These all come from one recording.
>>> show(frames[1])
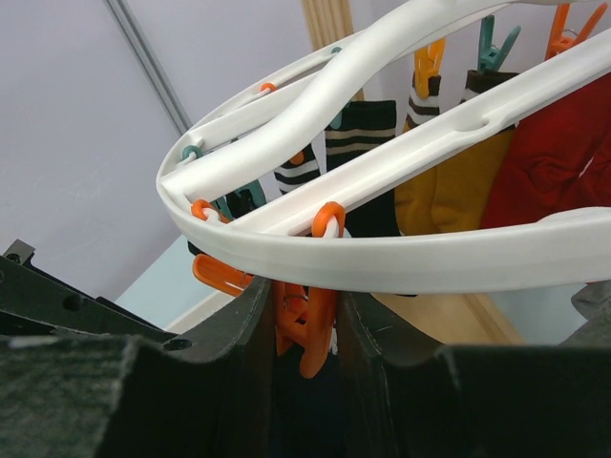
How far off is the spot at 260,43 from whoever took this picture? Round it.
25 in
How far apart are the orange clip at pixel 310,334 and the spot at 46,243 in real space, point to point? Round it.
30 in
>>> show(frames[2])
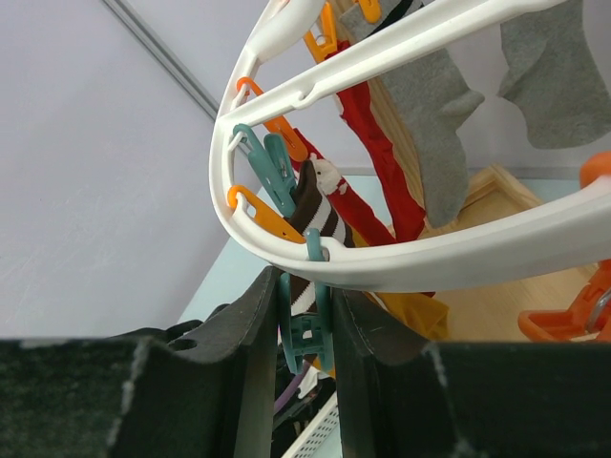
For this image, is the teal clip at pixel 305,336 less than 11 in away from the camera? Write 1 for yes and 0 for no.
1
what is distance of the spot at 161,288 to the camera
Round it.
35 in
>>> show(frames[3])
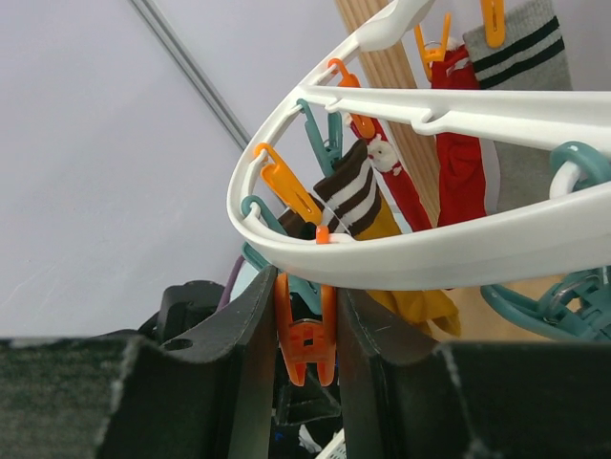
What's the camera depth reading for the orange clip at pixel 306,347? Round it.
5 in
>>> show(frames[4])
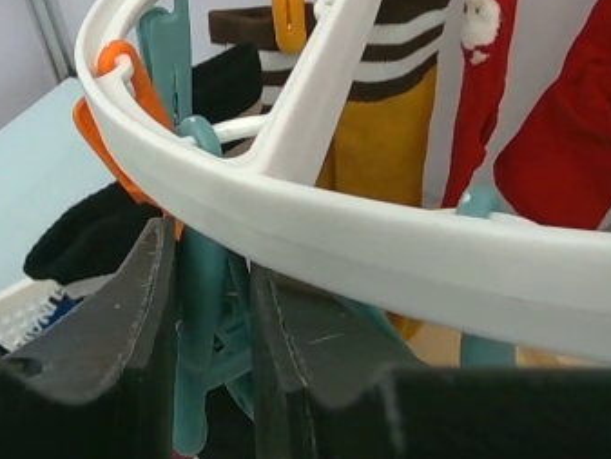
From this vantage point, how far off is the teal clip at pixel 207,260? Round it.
5 in
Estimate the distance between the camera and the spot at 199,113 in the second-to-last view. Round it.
34 in
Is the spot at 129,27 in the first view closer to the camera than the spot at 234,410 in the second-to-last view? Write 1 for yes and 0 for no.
0
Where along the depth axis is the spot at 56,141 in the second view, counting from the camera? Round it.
28 in
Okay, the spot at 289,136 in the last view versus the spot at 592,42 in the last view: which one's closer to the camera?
The spot at 289,136 in the last view
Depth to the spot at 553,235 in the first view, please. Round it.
3 in
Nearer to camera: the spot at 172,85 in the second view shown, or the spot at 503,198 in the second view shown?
The spot at 503,198 in the second view shown
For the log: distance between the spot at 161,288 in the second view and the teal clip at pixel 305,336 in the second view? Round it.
33 in
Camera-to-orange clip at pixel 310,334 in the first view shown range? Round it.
5 in
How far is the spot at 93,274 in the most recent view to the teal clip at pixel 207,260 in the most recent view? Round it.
5 in
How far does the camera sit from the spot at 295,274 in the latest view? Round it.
4 in
